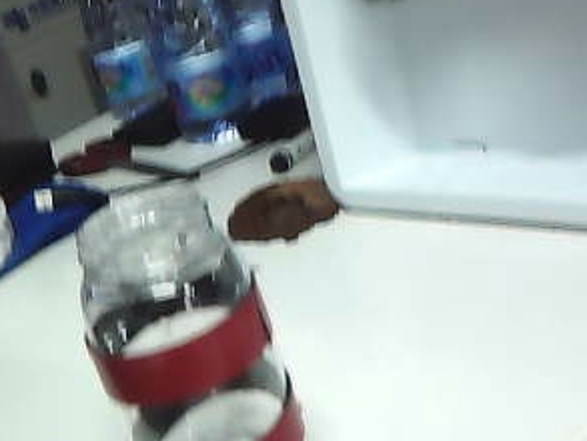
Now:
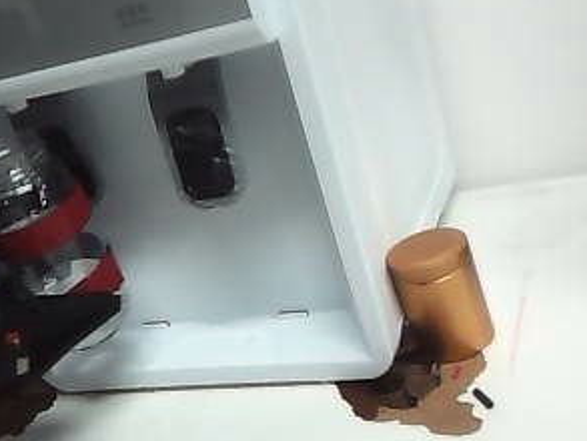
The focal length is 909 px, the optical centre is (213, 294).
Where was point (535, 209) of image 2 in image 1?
out of view
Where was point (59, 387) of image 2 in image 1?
[342, 201]
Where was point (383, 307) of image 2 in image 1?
out of view
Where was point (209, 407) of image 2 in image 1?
[514, 244]
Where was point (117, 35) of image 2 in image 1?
out of view
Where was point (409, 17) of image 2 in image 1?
out of view
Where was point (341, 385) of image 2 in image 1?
out of view
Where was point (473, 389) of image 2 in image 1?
out of view
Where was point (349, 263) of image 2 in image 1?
out of view
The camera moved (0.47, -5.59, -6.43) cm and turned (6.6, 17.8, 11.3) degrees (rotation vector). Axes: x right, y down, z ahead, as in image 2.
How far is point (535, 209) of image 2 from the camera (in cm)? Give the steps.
Same point in image 1: out of view, so can't triangulate
Estimated depth: about 64.2 cm
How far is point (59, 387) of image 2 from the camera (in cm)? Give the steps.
Same point in image 1: (342, 201)
Lens distortion: small
Corrected for the turn = (342, 201) rotated by (-6.6, -17.8, -11.3) degrees = (48, 311)
Disparity in y = 311 - 387 = -76 px
Pixels from centre = 311 - 294 = 17 px
Depth = (focal length * move down - pixels from centre * move ahead) / disparity = (909 * (-5.59) - 17 * (-6.43)) / (-76) = (-5081.31 - (-109.31)) / (-76) = -4972 / (-76) = 65.4 cm
